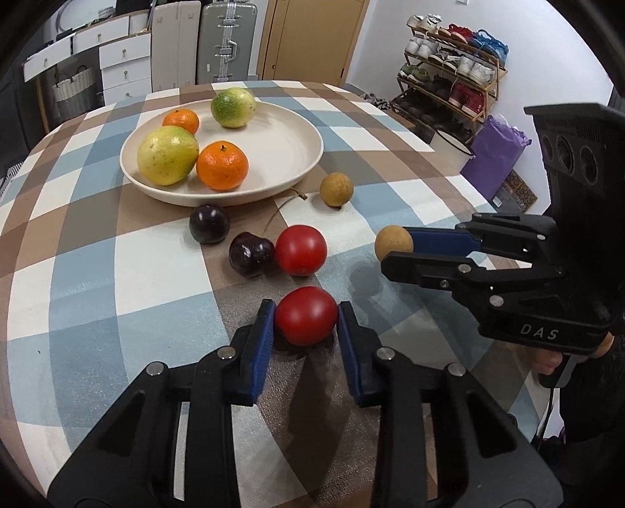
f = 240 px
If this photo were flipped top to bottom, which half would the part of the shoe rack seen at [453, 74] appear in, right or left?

right

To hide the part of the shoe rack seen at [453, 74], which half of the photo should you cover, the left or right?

right

